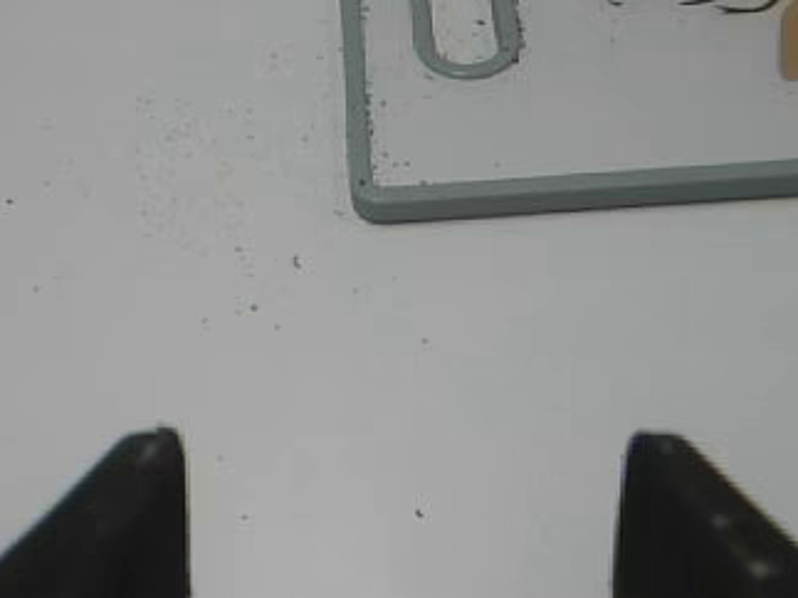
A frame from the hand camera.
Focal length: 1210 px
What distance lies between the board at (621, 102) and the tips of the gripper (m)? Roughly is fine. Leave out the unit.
0.33
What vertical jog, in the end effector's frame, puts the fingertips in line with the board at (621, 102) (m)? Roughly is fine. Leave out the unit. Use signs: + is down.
0.05
